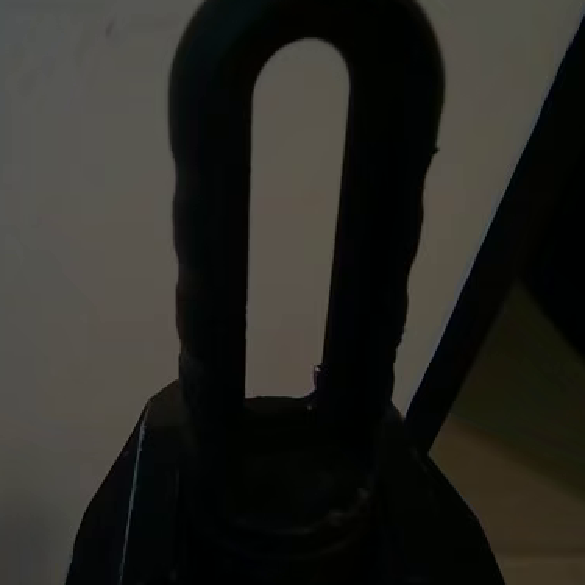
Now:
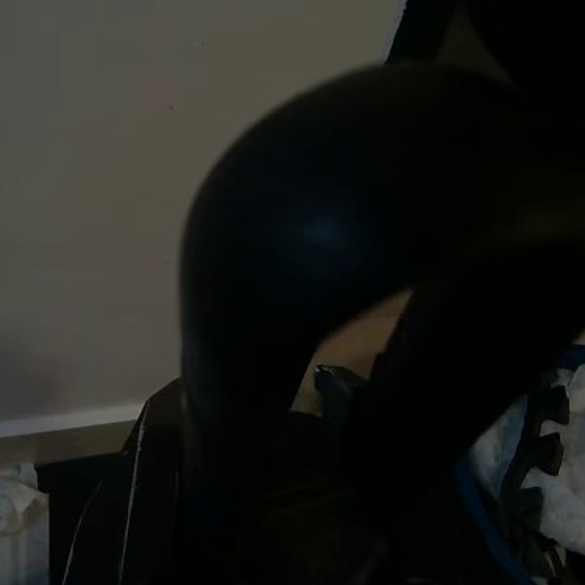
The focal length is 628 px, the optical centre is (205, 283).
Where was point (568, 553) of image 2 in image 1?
out of view
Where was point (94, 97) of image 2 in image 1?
[162, 337]
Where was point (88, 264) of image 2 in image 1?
hidden
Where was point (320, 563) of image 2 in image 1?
on the gripper
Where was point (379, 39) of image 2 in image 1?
[452, 308]
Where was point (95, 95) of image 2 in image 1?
[164, 336]
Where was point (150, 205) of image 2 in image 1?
hidden
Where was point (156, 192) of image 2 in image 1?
hidden
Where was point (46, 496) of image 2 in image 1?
out of view
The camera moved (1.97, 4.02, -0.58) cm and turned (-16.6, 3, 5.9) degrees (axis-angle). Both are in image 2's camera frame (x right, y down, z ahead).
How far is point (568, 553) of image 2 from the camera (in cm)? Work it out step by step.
Same point in image 1: out of view, so can't triangulate
Estimated depth ≈ 54.7 cm
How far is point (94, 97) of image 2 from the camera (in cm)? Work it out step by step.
Same point in image 1: (162, 337)
Lens distortion: small
Corrected for the turn = (162, 337) rotated by (16.6, -3, -5.9) degrees = (124, 159)
Shift in y = 159 - 97 = 62 px
Pixels from centre = 159 - 283 = -124 px
Depth = (focal length × move down - pixels from centre × move ahead) / shift = (628 × 4.02 - (-124) × (-0.58)) / 62 = (2524.56 - 71.92) / 62 = 2452.64 / 62 = 39.6 cm
